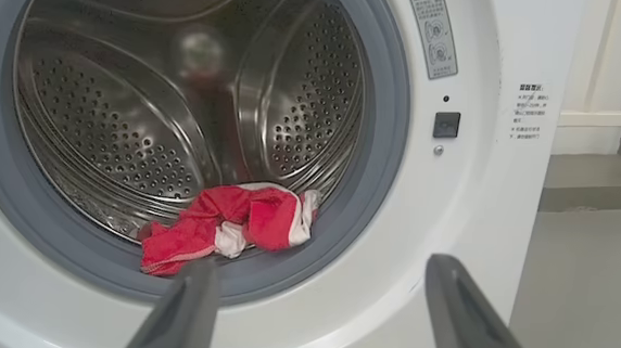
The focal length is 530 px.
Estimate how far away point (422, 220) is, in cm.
47.1
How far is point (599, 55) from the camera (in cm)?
140.3
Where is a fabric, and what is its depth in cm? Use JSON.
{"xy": [240, 216], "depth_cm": 52.2}
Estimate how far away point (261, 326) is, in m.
0.48
